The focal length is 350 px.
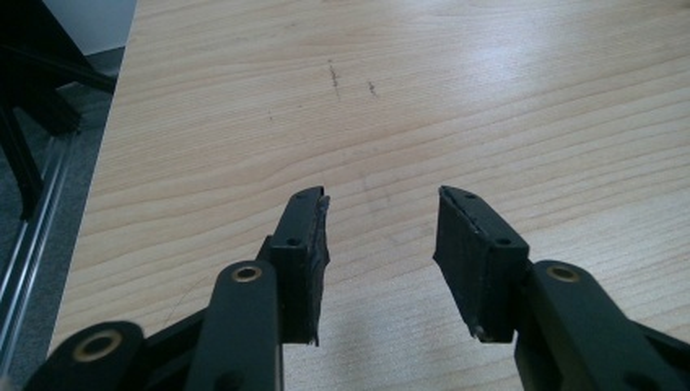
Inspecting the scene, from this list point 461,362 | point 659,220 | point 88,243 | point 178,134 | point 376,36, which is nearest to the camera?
point 461,362

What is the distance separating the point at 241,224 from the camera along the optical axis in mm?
170

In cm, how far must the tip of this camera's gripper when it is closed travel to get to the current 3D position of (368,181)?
6.4

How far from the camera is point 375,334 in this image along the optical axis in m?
0.134

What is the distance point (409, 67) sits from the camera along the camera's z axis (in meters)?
0.222

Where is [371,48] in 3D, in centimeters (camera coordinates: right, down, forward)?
(1.9, -10.0, 23.9)

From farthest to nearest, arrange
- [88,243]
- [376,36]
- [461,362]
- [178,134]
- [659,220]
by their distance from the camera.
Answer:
[376,36]
[178,134]
[88,243]
[659,220]
[461,362]

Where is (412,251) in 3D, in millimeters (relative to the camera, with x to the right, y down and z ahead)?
(30, 25, 152)

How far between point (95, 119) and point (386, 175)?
1.460 metres

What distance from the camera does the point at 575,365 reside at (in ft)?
0.169

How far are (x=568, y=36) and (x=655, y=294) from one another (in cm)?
16.7

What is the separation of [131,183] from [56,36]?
1.175 m

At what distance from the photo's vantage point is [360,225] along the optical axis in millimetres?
162

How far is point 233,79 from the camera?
9.34 inches

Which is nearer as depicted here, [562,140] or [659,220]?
[659,220]

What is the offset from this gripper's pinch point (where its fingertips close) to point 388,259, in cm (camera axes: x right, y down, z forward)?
(0.8, 2.1, 3.8)

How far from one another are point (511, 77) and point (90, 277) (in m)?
0.246

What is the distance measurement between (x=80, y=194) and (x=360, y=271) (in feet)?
4.081

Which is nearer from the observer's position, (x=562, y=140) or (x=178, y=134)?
(x=562, y=140)

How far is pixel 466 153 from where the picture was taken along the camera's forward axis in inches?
7.01

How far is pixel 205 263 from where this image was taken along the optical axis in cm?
16.0

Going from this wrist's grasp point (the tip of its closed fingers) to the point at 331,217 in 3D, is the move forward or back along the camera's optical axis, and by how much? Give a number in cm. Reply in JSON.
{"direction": "forward", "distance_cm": 5.4}

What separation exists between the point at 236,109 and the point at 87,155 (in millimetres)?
1247

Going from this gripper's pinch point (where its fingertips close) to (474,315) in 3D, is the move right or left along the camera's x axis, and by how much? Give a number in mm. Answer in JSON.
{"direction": "right", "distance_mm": 19}

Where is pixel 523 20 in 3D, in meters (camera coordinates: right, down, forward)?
(0.122, -0.118, 0.237)

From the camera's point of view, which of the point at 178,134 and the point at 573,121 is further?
the point at 178,134

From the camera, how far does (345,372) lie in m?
0.128
